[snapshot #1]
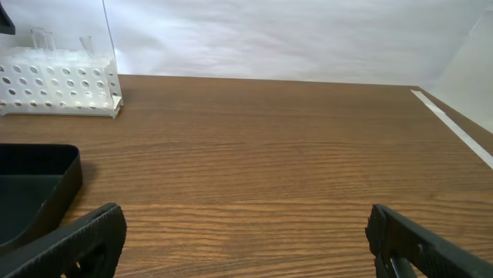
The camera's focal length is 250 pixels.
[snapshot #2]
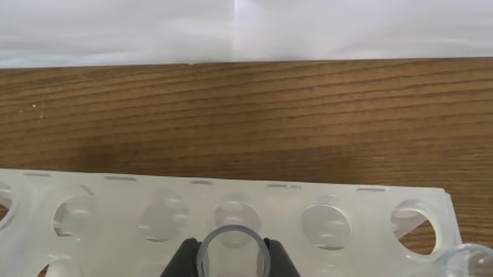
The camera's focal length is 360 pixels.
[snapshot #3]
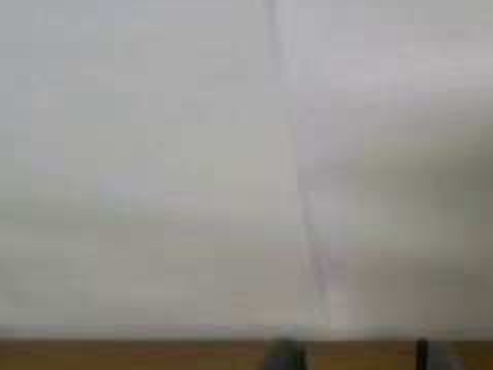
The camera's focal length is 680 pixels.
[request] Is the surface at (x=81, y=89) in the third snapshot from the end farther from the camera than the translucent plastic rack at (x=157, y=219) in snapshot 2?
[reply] yes
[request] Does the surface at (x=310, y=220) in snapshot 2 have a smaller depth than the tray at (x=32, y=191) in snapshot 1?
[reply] yes
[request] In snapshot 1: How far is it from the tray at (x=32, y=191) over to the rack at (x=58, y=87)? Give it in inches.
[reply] 7.4
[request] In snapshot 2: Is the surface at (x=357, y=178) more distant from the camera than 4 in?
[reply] yes
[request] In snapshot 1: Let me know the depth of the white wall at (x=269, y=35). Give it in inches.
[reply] 22.0
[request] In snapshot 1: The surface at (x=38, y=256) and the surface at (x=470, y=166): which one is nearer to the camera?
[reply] surface at (x=38, y=256)
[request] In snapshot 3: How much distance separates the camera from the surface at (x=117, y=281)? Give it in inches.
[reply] 19.3
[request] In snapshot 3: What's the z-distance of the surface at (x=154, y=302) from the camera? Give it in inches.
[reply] 19.7
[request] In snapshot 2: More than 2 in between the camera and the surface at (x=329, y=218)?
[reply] yes
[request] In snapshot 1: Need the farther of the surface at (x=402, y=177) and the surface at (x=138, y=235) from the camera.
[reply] surface at (x=402, y=177)
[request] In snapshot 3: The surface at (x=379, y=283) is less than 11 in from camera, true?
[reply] no
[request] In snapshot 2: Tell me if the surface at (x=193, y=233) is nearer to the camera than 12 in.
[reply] yes
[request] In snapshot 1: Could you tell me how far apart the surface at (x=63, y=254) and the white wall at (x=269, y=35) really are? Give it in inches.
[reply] 22.4
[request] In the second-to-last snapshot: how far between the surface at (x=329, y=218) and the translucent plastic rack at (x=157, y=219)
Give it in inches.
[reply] 2.4
